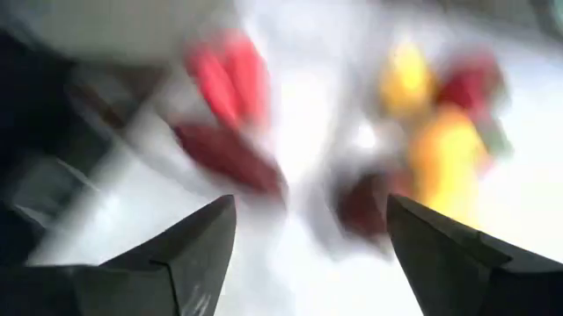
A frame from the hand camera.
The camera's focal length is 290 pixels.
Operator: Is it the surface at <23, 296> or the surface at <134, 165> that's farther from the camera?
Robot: surface at <134, 165>
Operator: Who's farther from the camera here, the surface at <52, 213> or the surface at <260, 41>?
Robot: surface at <260, 41>
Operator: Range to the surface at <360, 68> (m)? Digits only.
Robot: 0.386
